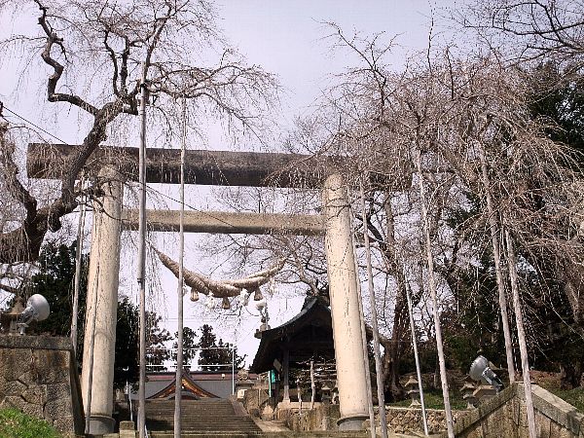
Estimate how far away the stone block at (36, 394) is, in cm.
843.0
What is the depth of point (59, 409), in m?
8.578
